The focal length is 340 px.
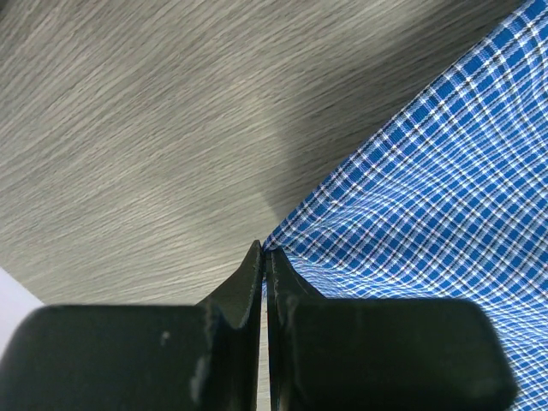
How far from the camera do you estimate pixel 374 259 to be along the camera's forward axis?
178 mm

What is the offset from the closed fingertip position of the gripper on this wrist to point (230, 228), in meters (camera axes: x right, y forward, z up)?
(-0.025, 0.069, 0.005)

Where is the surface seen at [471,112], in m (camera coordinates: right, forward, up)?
(0.075, 0.127, 0.036)

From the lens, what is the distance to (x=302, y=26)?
5.71 inches

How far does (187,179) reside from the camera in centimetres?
20.4

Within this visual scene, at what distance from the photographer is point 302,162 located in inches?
7.13

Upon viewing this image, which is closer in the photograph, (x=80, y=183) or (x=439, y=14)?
(x=439, y=14)

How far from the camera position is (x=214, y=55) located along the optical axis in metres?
0.160

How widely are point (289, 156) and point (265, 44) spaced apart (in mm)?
56

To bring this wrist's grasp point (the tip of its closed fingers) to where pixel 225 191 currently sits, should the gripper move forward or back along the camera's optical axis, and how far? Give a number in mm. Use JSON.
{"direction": "forward", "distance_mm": 53}

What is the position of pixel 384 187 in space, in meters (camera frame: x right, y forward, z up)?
(0.049, 0.150, 0.009)

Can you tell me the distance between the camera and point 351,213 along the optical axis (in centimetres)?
16.0

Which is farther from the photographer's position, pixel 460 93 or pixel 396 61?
pixel 396 61

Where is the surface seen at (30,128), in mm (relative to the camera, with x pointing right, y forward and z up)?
(-154, 209, 49)

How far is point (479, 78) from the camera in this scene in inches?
4.65

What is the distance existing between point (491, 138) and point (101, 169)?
8.47 inches

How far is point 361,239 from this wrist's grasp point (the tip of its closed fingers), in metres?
0.054

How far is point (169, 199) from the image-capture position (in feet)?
0.709

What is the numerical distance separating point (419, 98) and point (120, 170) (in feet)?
0.576

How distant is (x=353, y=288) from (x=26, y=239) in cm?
26.4

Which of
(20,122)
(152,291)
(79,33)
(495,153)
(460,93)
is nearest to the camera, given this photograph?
(460,93)

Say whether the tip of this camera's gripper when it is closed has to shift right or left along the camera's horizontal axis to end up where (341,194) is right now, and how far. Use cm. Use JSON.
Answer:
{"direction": "right", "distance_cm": 3.2}

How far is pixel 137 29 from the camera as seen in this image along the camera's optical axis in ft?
0.528

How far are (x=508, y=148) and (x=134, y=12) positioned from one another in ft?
0.590

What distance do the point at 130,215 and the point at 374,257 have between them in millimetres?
163

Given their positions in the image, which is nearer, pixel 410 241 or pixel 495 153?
pixel 495 153

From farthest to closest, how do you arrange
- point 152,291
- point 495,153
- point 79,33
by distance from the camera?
point 152,291
point 79,33
point 495,153
